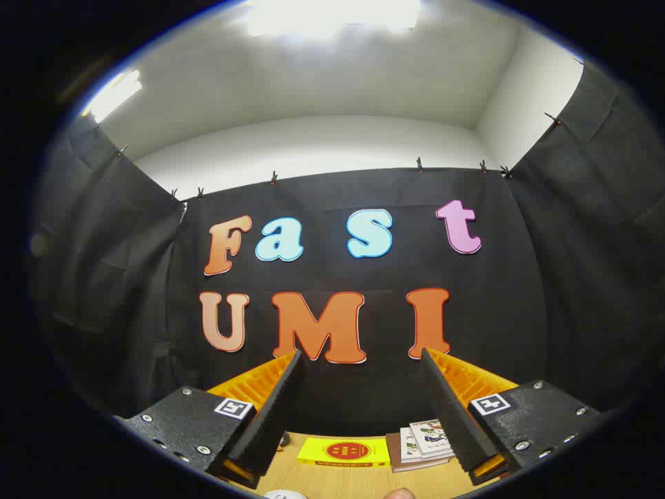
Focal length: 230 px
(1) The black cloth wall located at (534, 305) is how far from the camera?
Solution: Approximately 66.3 cm.
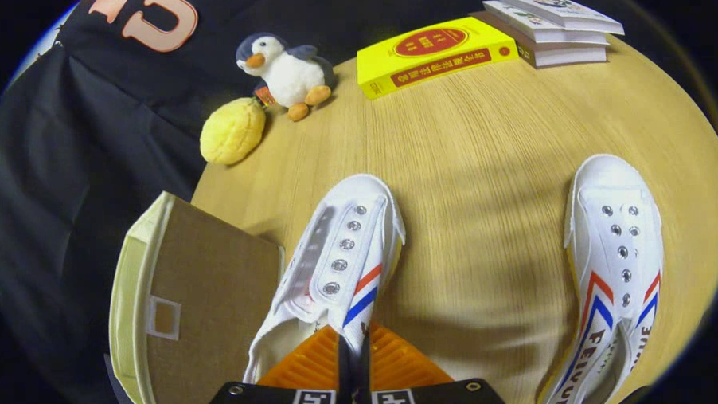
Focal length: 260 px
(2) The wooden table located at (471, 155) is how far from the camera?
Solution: Approximately 25.5 cm.
